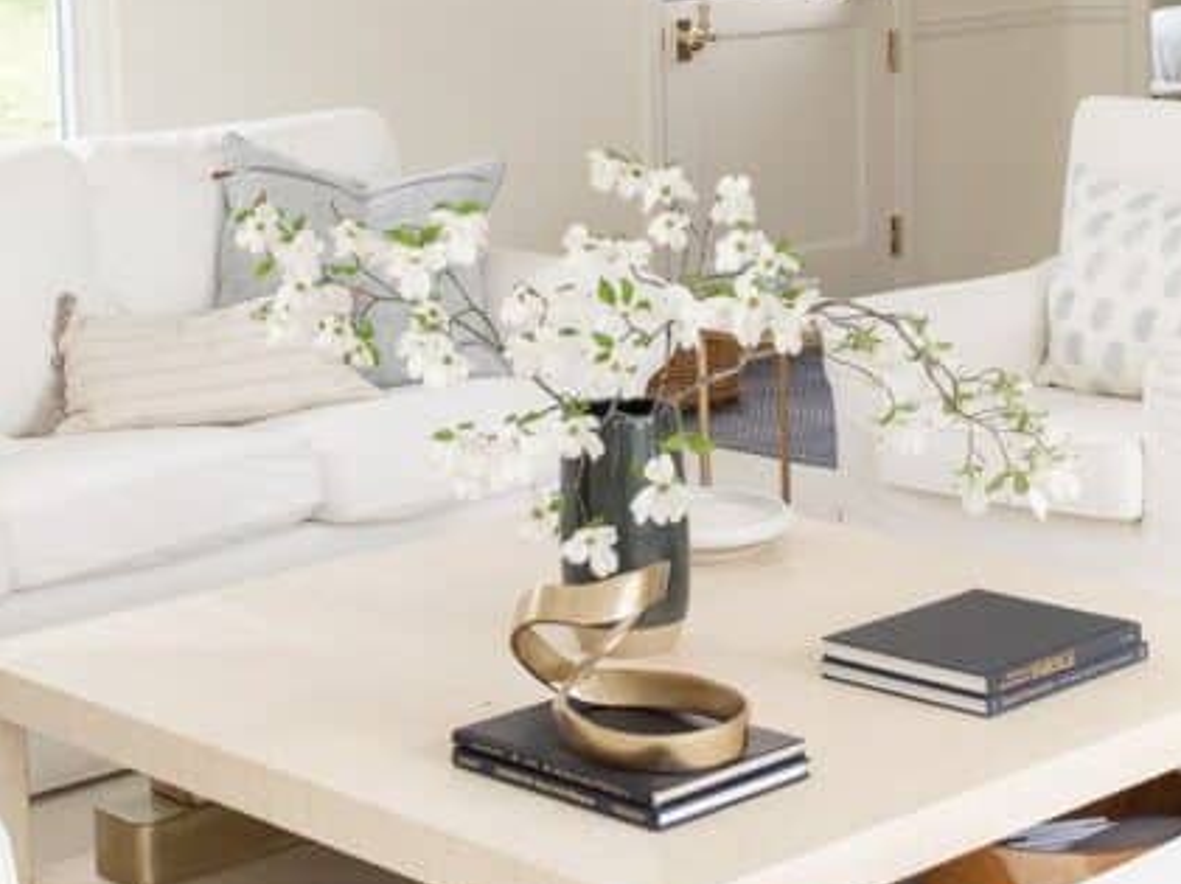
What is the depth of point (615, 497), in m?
3.100
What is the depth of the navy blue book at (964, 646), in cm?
320.1
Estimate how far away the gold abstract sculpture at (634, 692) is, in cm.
301.0
